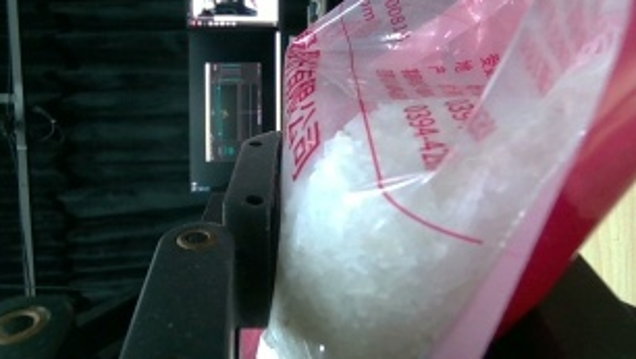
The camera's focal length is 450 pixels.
whether pixel <614, 233> is farther from the viewer than pixel <3, 15>
no
How far off is pixel <17, 117> from whoever took this picture in meters? A rough figure will do. Tell me briefly.
Relative to the camera, pixel <17, 117> sits at a depth of 1.8 meters.
please estimate depth for pixel <167, 42>
In meters, please. A rough figure will do. Tell me briefly.
The camera sees pixel <167, 42> at a depth of 1.8 meters.
